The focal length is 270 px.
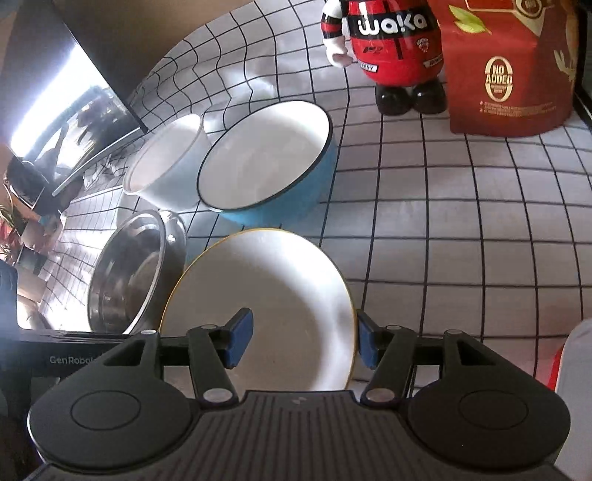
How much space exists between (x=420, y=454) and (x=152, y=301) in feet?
0.826

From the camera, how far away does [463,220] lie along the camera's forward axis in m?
0.197

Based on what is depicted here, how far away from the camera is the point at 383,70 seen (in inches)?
8.85

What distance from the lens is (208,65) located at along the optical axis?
36.4cm

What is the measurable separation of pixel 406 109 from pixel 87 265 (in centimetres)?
64.2

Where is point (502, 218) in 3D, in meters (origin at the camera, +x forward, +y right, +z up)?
(0.181, 0.175, 0.024)

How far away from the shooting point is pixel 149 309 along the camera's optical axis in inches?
9.09

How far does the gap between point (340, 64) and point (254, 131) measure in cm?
12.3

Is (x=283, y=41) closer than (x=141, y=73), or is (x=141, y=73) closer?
(x=283, y=41)

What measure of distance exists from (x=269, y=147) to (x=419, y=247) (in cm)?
18.8

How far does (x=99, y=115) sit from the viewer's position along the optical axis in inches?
14.43

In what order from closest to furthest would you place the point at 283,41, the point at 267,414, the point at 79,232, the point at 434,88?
the point at 267,414 → the point at 434,88 → the point at 283,41 → the point at 79,232

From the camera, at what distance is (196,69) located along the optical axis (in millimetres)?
370

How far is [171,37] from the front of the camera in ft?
1.125

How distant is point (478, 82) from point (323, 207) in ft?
0.645

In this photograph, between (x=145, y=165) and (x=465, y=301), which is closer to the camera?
(x=465, y=301)

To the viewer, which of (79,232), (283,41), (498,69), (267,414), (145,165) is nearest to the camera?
(267,414)

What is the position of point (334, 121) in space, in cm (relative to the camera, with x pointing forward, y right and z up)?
(32.2, 5.2, 15.9)

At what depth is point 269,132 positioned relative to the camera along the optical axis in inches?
11.02

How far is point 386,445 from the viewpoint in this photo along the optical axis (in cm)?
4.0

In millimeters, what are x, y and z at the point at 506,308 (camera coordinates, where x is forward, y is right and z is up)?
(153, 156, -45)

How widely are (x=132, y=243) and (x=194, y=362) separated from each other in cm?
32.7

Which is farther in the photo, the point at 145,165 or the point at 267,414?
the point at 145,165
